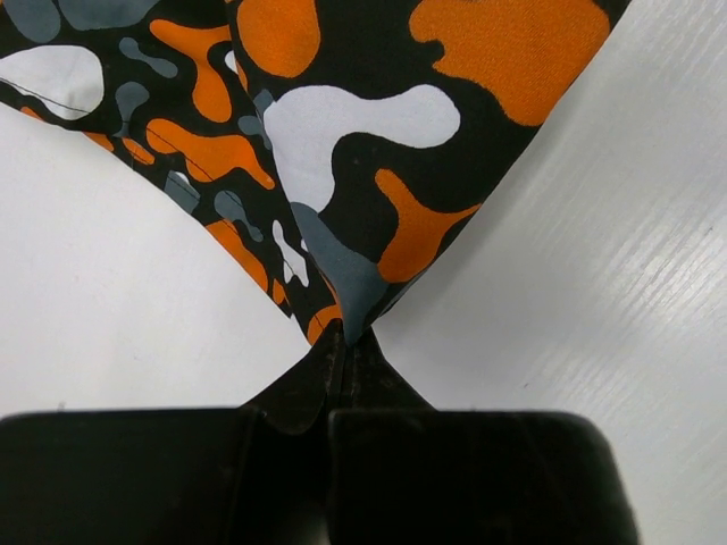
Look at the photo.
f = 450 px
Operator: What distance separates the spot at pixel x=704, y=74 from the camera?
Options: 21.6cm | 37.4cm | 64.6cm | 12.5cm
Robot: 12.5cm
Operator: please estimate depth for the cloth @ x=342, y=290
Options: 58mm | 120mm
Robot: 120mm
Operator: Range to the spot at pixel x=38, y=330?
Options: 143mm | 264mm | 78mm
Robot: 264mm
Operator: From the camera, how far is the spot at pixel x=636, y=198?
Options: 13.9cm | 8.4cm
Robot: 13.9cm
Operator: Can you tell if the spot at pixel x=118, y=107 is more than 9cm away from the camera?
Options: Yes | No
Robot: Yes
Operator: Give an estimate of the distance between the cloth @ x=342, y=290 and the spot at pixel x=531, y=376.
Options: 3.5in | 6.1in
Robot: 3.5in
